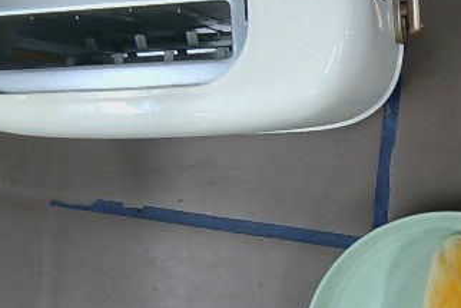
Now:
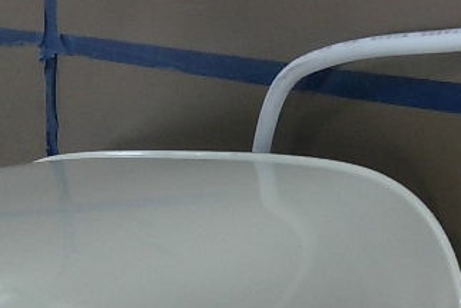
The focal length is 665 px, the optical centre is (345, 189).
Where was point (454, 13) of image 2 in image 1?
out of view
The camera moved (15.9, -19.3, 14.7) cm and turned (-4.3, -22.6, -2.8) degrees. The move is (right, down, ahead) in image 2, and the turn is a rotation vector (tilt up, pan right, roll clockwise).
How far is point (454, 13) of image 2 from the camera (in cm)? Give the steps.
In image 1: out of view, so can't triangulate
Estimated depth ≈ 21.6 cm
